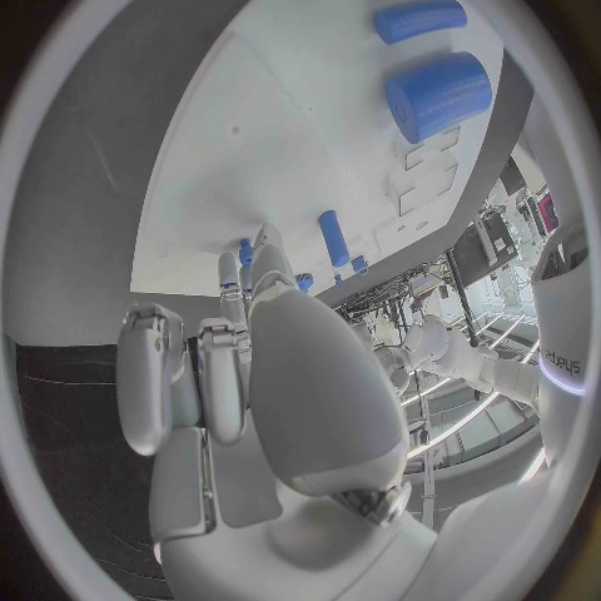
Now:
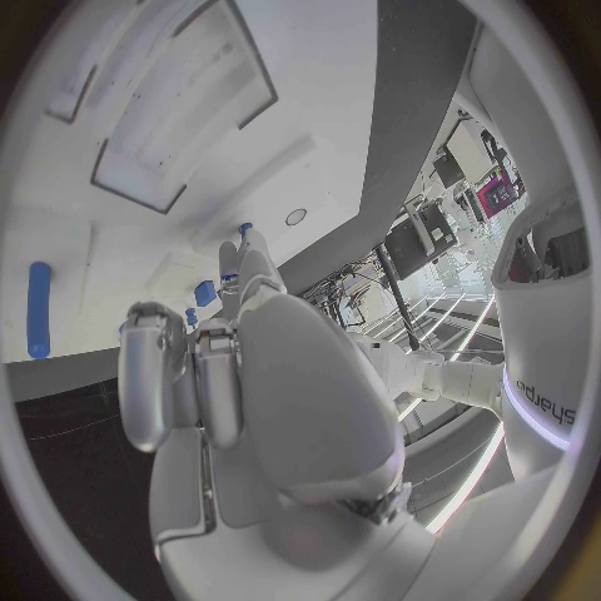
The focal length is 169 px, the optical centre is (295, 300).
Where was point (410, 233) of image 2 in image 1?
[474, 241]
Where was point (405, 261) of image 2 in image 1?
[468, 268]
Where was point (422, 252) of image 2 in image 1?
[485, 261]
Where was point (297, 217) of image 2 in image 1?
[419, 224]
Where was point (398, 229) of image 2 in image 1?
[464, 236]
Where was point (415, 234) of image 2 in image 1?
[478, 242]
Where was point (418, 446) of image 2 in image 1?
[456, 470]
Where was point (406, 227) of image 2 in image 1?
[470, 234]
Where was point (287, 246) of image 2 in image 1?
[404, 241]
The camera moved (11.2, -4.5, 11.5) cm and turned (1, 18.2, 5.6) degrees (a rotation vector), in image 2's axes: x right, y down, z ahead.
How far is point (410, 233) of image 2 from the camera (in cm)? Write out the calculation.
In image 1: (474, 241)
Lens distortion: too large to triangulate
Depth: about 111.1 cm
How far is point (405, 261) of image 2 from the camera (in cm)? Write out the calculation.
In image 1: (468, 268)
Lens distortion: too large to triangulate
Depth: about 115.4 cm
